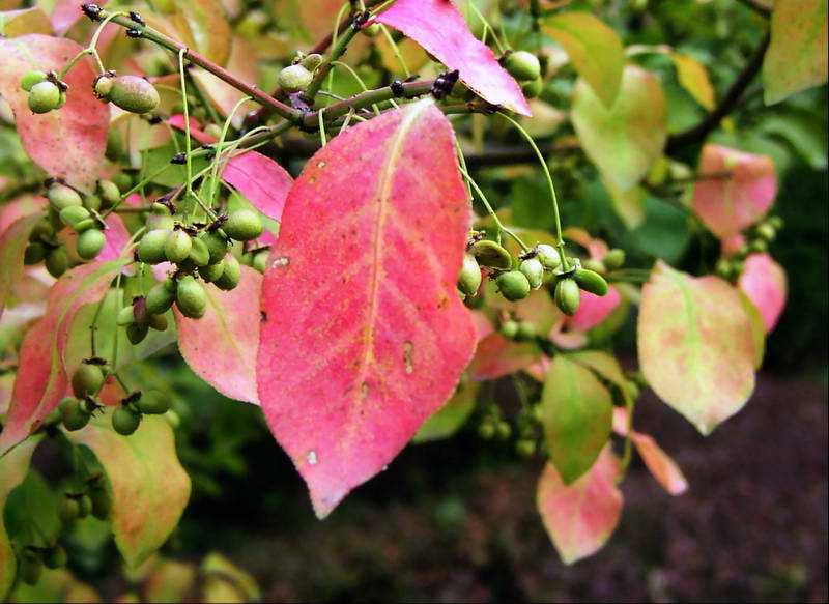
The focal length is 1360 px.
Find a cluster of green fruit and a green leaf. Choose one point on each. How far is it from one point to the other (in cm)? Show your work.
Cluster of green fruit: pixel (73, 220), depth ~ 27.9 cm
Green leaf: pixel (139, 482), depth ~ 31.8 cm
Difference in the image plane ~ 5.9 cm
Depth difference = 31.8 - 27.9 = 3.9 cm
Total distance = sqrt(difference in the image plane**2 + depth difference**2) = sqrt(5.9**2 + 3.9**2) = 7.1 cm
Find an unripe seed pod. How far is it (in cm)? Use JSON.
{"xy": [134, 94], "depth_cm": 25.2}
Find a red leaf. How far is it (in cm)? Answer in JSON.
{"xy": [366, 299], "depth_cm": 21.1}
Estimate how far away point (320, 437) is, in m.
0.209
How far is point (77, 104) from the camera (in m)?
0.288
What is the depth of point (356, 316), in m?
0.212
